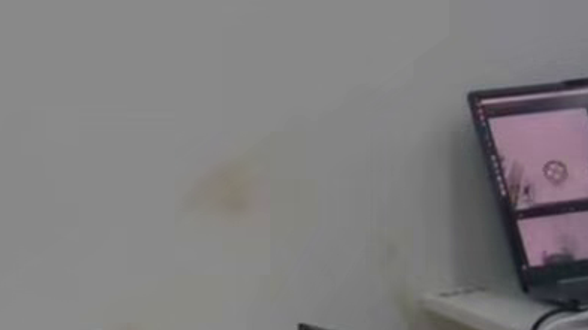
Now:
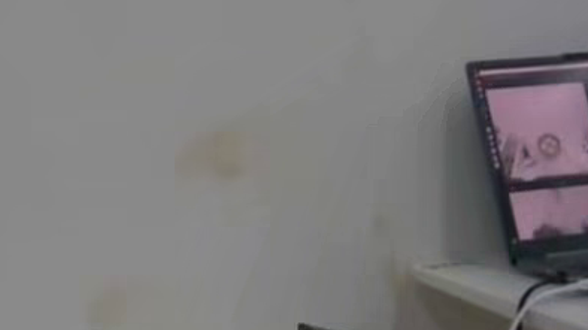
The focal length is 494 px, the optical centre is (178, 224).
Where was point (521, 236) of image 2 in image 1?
[531, 263]
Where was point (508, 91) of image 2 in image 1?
[510, 119]
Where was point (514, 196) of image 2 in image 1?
[522, 223]
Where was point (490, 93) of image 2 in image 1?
[492, 121]
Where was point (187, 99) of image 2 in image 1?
[194, 136]
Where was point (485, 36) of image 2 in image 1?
[485, 66]
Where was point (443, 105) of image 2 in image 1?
[447, 134]
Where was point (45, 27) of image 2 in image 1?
[56, 73]
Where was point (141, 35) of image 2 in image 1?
[147, 77]
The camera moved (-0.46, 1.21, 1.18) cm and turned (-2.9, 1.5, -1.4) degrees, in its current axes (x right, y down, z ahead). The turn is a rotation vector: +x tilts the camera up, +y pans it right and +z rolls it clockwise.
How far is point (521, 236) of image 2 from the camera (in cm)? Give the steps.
Same point in image 1: (531, 263)
Lens distortion: small
With the camera's turn undone = (531, 263) rotated by (2.9, -1.5, 1.4) degrees = (510, 246)
Disparity in x = 510 - 521 = -11 px
Pixels from centre = 510 - 178 = 332 px
Depth = (focal length * move right - pixels from centre * move ahead) / disparity = (494 * (-0.46) - 332 * 1.18) / (-11) = (-227.24 - 391.76) / (-11) = -619 / (-11) = 56.3 cm
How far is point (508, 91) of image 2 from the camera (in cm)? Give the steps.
Same point in image 1: (510, 119)
Lens distortion: small
With the camera's turn undone = (510, 119) rotated by (2.9, -1.5, 1.4) degrees = (498, 103)
Disparity in y = 103 - 91 = 12 px
Pixels from centre = 103 - 224 = -121 px
Depth = (focal length * move down - pixels from centre * move ahead) / disparity = (494 * 1.21 - (-121) * 1.18) / 12 = (597.74 - (-142.78)) / 12 = 740.52 / 12 = 61.7 cm
